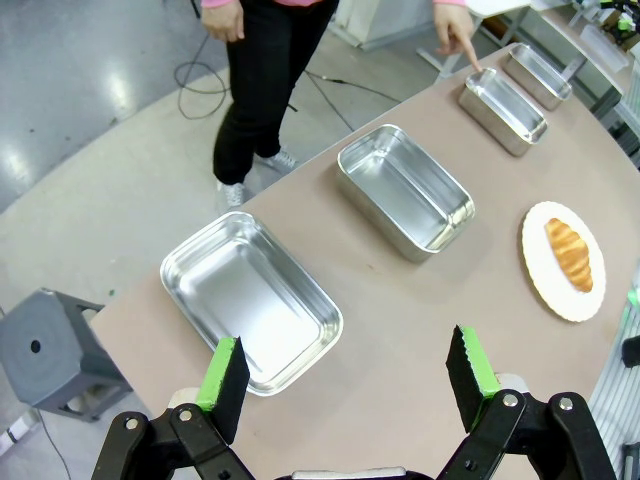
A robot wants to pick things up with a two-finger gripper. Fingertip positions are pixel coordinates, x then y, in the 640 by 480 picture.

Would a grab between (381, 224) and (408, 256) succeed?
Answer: No

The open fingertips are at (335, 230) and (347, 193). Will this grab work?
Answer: No

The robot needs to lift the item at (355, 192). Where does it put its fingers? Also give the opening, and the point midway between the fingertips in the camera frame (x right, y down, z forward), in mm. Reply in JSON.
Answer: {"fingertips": [[360, 229], [386, 207]], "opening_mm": 54, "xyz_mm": [70, -35, 469]}

